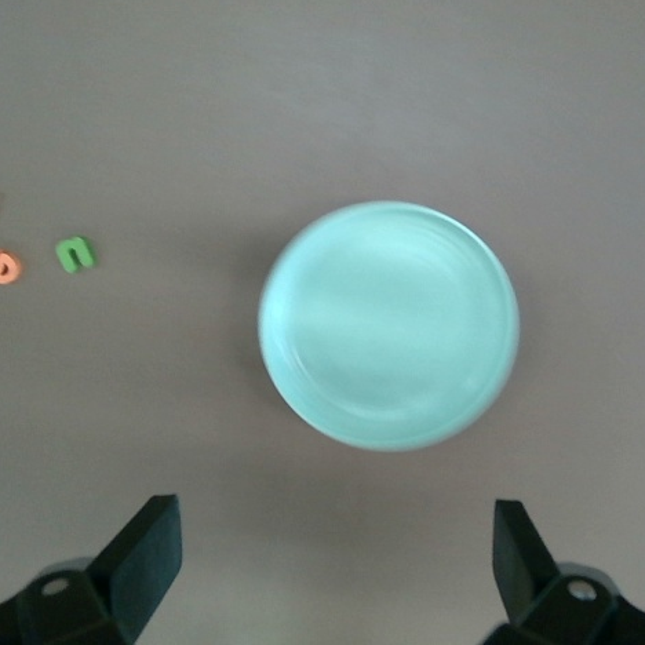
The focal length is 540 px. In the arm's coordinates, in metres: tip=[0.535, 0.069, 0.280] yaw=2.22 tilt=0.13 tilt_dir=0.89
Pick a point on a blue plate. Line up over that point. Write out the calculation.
Blue plate: pixel (390, 321)
Going straight down, the gripper lands at: (349, 309)
Error right in the image ≈ 0.034 m
Error up in the image ≈ -0.011 m
Image right, in the arm's axes = (cos(yaw), sin(yaw)) = (cos(2.22), sin(2.22)) = (-0.605, 0.797)
Image up, in the arm's axes = (-sin(yaw), cos(yaw)) = (-0.797, -0.605)
Move = error right · image right + error up · image up = 0.034 · (-0.605, 0.797) + (-0.011) · (-0.797, -0.605) = (-0.012, 0.034) m
Target = tip + move = (0.535, 0.069) + (-0.012, 0.034) = (0.523, 0.103) m
Distance to move = √((-0.012)² + 0.034²) = 0.036 m
Already lined up (within 0.02 m)? 0.036 ≥ 0.02, so no
